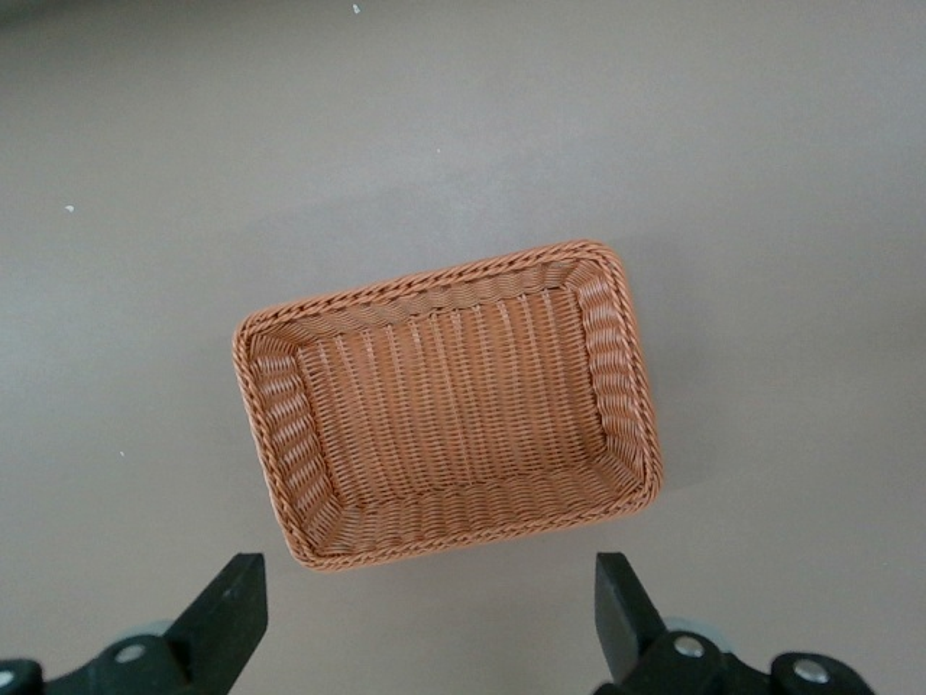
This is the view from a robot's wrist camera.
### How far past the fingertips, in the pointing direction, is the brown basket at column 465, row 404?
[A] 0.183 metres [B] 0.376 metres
B

